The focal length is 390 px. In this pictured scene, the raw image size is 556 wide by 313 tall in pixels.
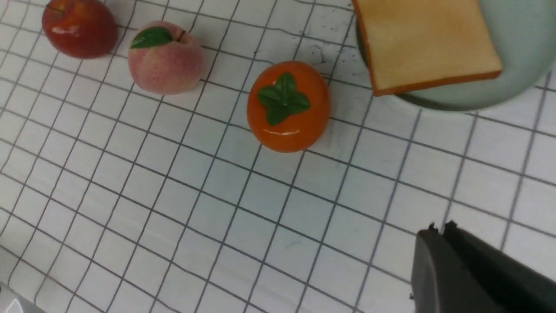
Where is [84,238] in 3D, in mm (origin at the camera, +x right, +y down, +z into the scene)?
(-234, 87, 460)

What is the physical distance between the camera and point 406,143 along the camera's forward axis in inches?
14.93

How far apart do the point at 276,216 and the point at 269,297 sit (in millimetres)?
78

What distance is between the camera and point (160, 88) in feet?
1.391

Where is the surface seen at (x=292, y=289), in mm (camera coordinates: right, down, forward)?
(6, 120, 375)

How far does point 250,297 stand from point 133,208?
0.566ft

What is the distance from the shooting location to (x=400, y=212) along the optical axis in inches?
14.35

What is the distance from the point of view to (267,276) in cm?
38.6

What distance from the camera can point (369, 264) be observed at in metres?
0.361

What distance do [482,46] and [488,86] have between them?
0.040 metres

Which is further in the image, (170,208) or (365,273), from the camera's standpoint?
(170,208)

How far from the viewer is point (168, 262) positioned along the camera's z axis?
420 millimetres

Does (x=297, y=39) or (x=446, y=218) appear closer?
(x=446, y=218)

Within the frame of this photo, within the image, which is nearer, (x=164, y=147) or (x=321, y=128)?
(x=321, y=128)

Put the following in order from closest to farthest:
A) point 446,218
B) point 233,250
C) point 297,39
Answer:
point 446,218 → point 233,250 → point 297,39

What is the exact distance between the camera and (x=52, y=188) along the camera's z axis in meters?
0.493

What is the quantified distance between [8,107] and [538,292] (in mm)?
654

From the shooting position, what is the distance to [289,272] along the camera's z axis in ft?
1.248

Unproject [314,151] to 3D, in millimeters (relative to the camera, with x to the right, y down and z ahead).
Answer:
(29, -12, 404)

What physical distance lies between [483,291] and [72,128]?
0.534m

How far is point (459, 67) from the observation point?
13.74 inches

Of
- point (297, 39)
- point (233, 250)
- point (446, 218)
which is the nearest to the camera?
point (446, 218)

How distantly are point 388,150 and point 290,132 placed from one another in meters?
0.099
